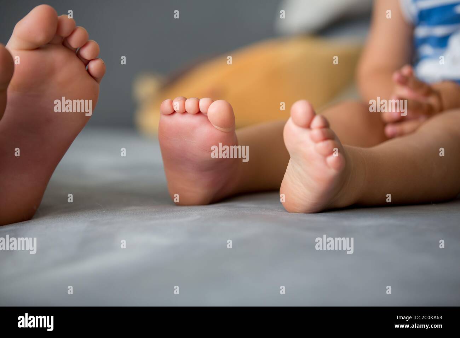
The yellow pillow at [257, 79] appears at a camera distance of one hundred thirty centimetres.
